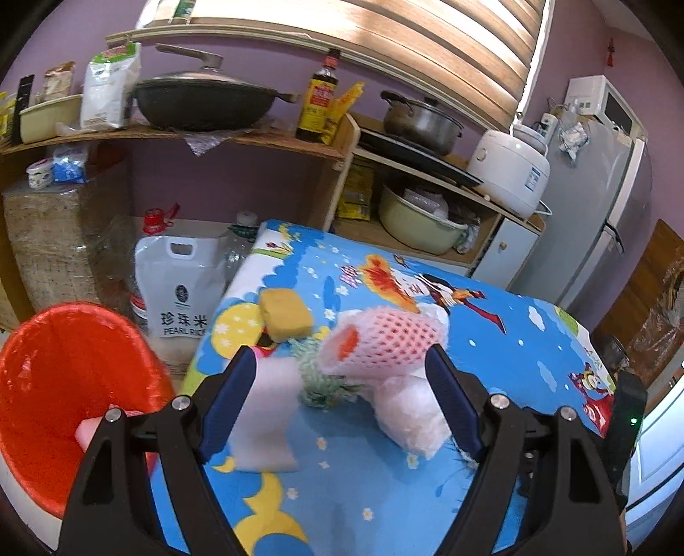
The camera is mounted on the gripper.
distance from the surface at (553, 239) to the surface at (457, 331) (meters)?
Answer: Measured point to point, the surface at (553, 239) and the surface at (457, 331) are 0.774 m apart.
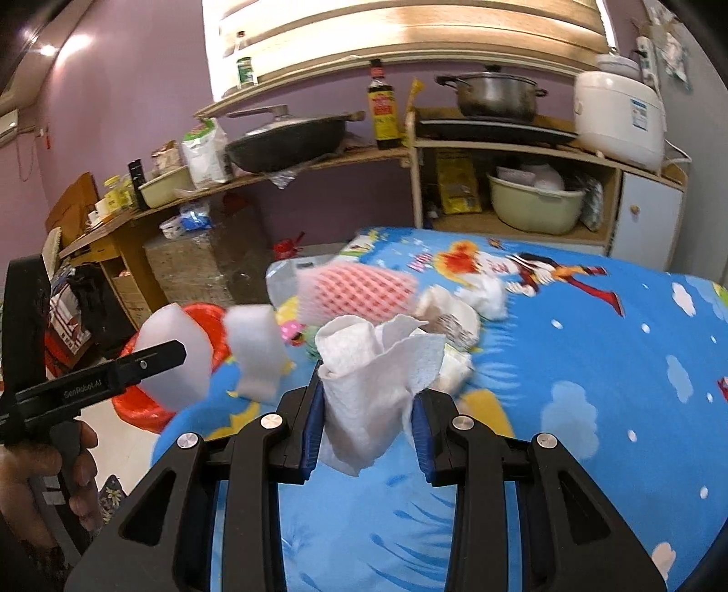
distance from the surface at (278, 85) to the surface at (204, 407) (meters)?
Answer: Measured point to point, the surface at (278, 85) and the surface at (204, 407) are 0.919 m apart.
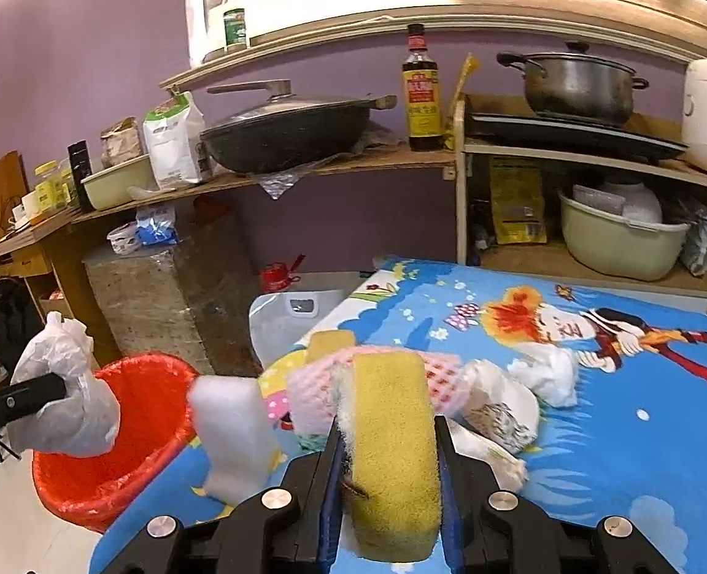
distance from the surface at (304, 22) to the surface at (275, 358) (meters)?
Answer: Measured point to point, the surface at (304, 22) and the surface at (275, 358) are 0.831 m apart.
